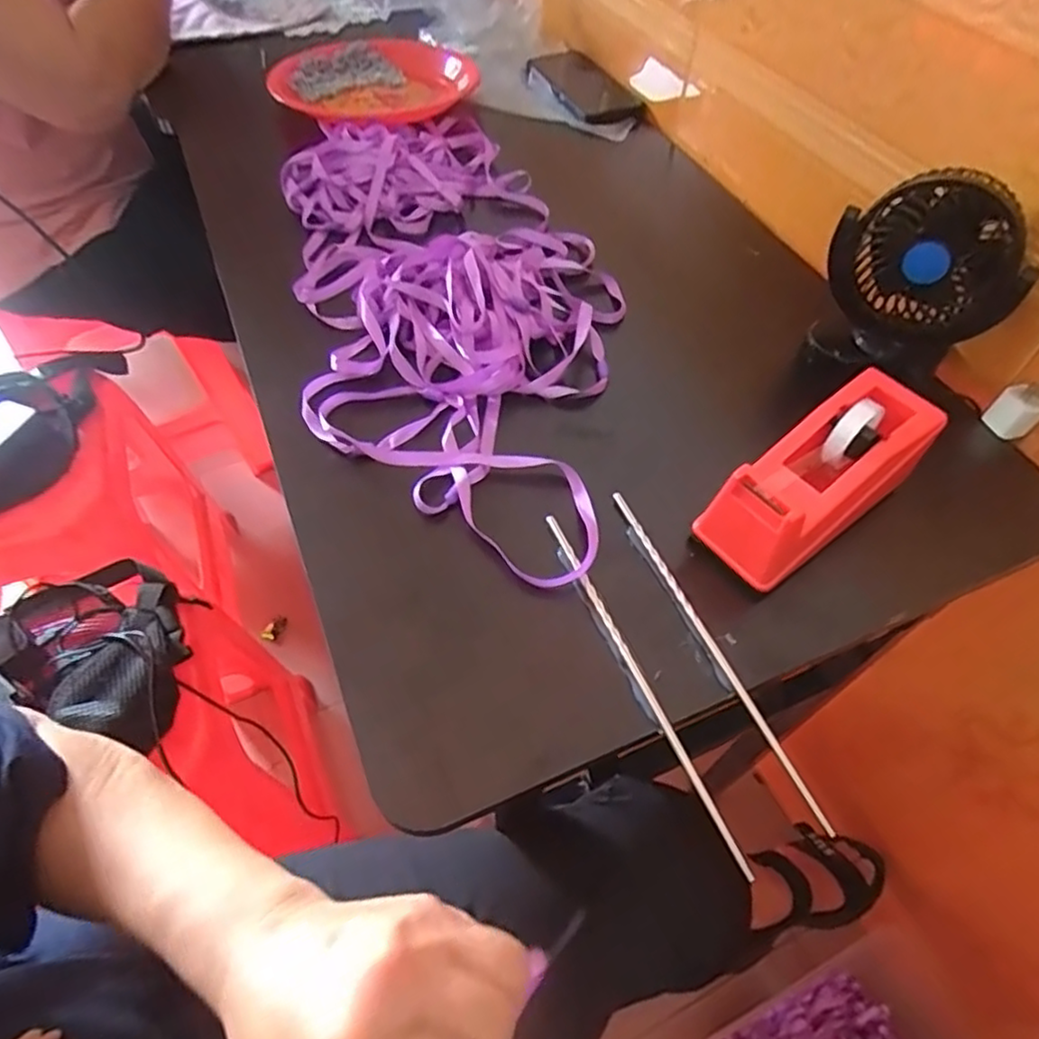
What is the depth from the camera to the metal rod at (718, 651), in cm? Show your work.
Opposite edges: (614, 495), (832, 838)
True size across the line of sight ≈ 23.5 cm
Size in pixels = √((832 - 614)² + (838 - 495)²) = 406 px
Focal length ≈ 660 px
Depth = focal length · true size / size in pixels = 660 · 23.5 / 406 = 38.2 cm
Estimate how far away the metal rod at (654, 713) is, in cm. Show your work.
Opposite edges: (548, 517), (751, 884)
True size across the line of sight ≈ 23.6 cm
Size in pixels = √((751 - 548)² + (884 - 517)²) = 419 px
Depth = focal length · true size / size in pixels = 660 · 23.6 / 419 = 37.2 cm
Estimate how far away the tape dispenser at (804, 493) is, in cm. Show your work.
Opposite edges: (722, 562), (923, 397)
True size across the line of sight ≈ 16.2 cm
Size in pixels = √((923 - 722)² + (562 - 397)²) = 260 px
Depth = focal length · true size / size in pixels = 660 · 16.2 / 260 = 41.1 cm
